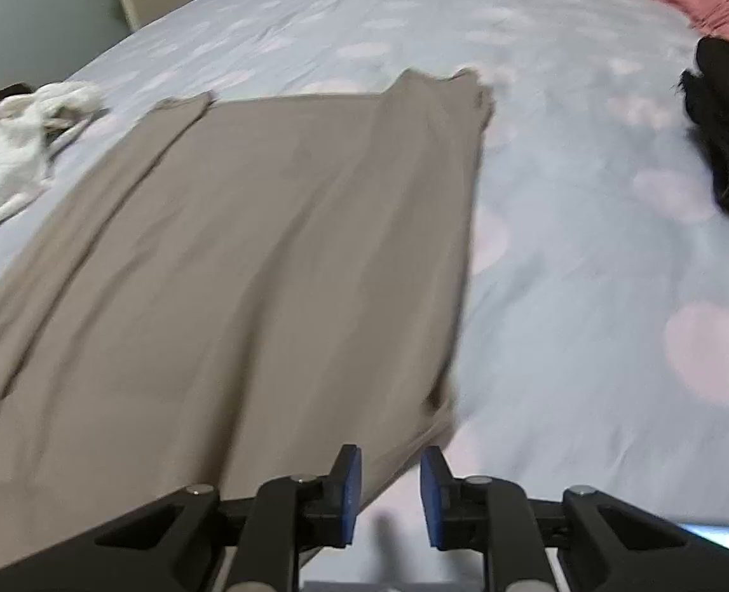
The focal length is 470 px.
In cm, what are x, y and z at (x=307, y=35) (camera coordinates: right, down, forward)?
(-9.5, -41.6, 67.3)

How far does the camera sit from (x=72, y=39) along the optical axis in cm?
159.7

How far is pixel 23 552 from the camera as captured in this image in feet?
0.607

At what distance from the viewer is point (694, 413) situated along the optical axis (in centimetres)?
18.7

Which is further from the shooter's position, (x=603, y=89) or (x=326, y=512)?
(x=603, y=89)

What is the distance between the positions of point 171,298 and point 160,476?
12.3cm

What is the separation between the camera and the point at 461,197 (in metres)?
0.314

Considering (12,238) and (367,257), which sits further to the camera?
(12,238)

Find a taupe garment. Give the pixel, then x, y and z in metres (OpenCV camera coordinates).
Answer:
[248,272], at (-0.073, -0.015, 0.296)

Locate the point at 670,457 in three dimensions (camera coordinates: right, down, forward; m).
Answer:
(0.140, 0.071, 0.176)

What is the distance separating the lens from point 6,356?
28.0cm

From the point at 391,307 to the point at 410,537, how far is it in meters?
0.123

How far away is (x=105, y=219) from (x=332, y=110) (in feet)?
0.759

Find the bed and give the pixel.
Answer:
[560,126]

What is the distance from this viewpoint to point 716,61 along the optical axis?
0.293 metres

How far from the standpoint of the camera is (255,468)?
207mm

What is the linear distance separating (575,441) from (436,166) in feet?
0.739

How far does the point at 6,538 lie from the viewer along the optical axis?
0.625ft

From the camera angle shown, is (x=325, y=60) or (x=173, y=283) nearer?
(x=173, y=283)
